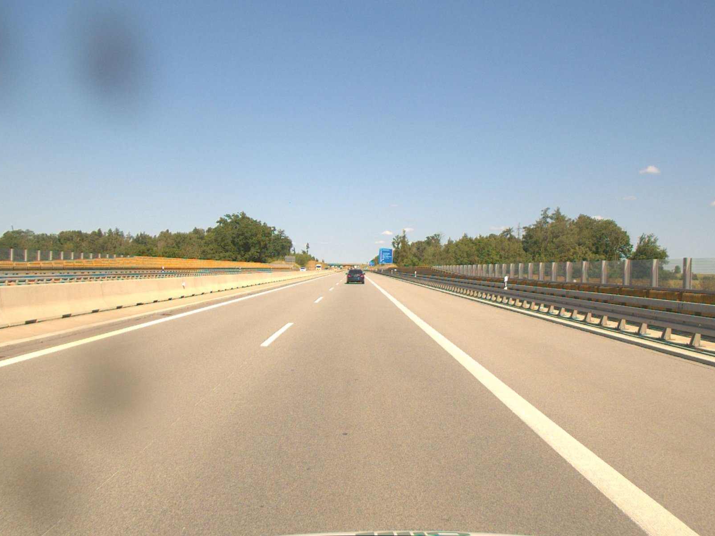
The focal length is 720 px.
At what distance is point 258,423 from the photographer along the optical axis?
7125 millimetres

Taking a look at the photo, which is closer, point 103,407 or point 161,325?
point 103,407

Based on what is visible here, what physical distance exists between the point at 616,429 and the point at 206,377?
5533 mm

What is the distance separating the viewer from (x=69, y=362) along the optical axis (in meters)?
11.5

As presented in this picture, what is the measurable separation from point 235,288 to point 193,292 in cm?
1100

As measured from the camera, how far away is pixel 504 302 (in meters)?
30.8

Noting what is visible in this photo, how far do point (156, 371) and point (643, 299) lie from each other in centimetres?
1153

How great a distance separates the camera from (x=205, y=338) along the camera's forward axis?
15.4 m

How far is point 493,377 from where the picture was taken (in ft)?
33.3

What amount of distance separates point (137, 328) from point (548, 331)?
10.0 metres

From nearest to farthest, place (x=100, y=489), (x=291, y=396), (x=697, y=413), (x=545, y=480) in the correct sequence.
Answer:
(x=100, y=489), (x=545, y=480), (x=697, y=413), (x=291, y=396)

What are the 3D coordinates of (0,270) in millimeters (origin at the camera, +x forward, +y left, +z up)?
(45299, 22135, -180)

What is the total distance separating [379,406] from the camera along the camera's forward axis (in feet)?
26.2

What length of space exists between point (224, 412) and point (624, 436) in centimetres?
399

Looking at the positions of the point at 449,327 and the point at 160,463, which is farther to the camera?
the point at 449,327

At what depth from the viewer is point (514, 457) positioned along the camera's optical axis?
19.4 feet

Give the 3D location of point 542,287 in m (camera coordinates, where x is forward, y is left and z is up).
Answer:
(25.88, -6.67, -0.67)

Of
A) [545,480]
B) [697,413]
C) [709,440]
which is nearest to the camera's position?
[545,480]

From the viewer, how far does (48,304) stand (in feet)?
57.2

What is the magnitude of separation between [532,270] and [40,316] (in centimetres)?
2256

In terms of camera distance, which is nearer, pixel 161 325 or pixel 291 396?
pixel 291 396

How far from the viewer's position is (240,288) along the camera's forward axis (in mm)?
43344

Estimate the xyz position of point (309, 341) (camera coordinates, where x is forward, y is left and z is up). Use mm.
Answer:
(14856, 978, -1450)
